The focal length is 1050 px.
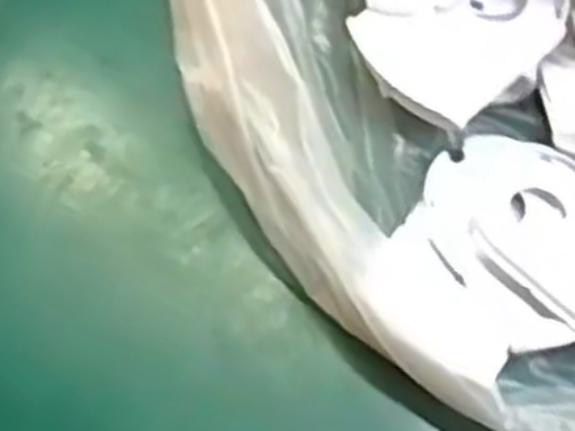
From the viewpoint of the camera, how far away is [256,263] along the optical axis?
1.263 ft

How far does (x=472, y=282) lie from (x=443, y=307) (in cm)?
1.4

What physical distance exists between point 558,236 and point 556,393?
57 millimetres

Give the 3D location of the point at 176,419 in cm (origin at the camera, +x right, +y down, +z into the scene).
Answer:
(-3.8, 7.1, 35.9)

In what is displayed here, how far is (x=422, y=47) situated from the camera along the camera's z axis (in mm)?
402

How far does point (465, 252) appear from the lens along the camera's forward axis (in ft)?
1.23

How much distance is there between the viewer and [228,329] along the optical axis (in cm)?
37.4

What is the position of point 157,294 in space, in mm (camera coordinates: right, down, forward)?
(-47, 29, 382)

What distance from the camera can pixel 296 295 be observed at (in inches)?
14.85

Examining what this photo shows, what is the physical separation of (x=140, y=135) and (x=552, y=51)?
162 millimetres

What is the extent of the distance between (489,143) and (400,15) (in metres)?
0.06

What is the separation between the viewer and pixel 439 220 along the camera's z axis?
38.2cm

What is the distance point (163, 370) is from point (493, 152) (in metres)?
0.15

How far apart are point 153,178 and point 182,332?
0.06 metres

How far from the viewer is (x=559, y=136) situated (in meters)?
0.39

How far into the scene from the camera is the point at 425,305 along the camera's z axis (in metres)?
0.37

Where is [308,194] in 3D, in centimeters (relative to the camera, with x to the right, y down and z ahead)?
(0.7, -0.7, 35.9)

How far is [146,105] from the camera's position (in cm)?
41.1
